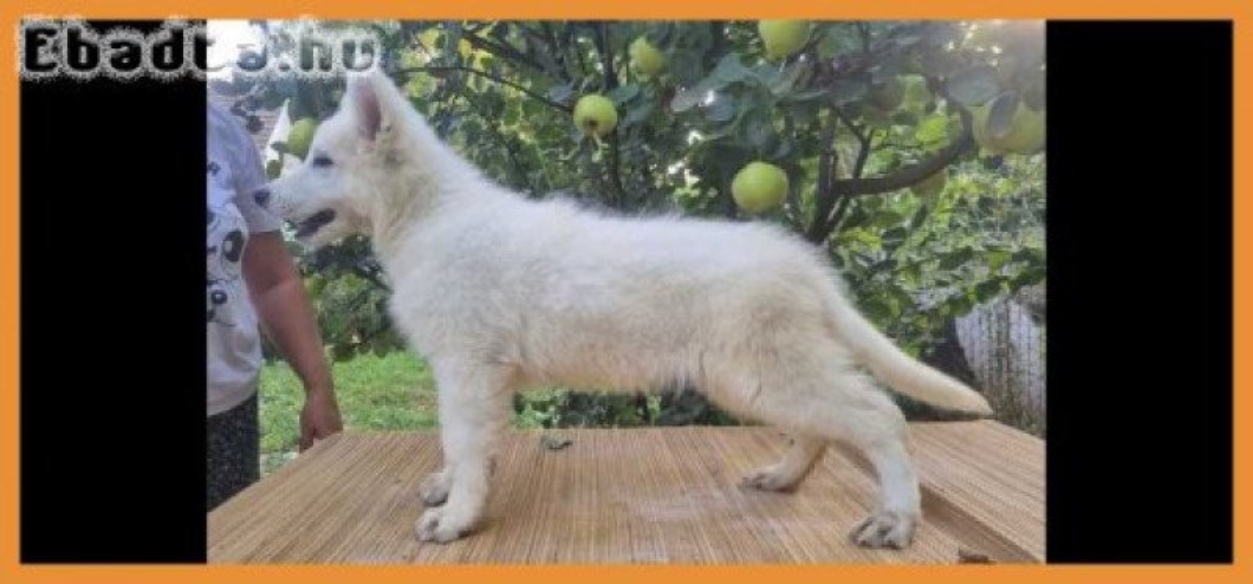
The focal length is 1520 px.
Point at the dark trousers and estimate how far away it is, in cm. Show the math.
Pixel: (232, 451)
Opposite edges: (212, 509), (254, 392)
Apparent span = √((254 - 212)² + (509 - 392)²) = 124 px
Real span ≈ 16.3 cm
Depth = focal length × real span / apparent span = 1520 × 16.3 / 124 = 199.8 cm
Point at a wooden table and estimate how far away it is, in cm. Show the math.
Pixel: (641, 503)
Opposite edges: (209, 515), (1042, 497)
Apparent span = √((1042 - 209)² + (515 - 497)²) = 833 px
Real span ≈ 103.2 cm
Depth = focal length × real span / apparent span = 1520 × 103.2 / 833 = 188.3 cm
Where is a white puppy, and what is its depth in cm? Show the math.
Pixel: (600, 312)
Opposite edges: (268, 187), (982, 412)
Apparent span = √((982 - 268)² + (412 - 187)²) = 749 px
Real span ≈ 89.0 cm
Depth = focal length × real span / apparent span = 1520 × 89.0 / 749 = 180.6 cm
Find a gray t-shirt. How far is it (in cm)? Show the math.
Pixel: (227, 260)
Opposite edges: (231, 116), (231, 407)
Apparent span = 407 - 116 = 291 px
Real span ≈ 37.1 cm
Depth = focal length × real span / apparent span = 1520 × 37.1 / 291 = 193.8 cm
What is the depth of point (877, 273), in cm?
197.9
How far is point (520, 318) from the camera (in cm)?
182.2
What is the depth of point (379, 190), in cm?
187.9
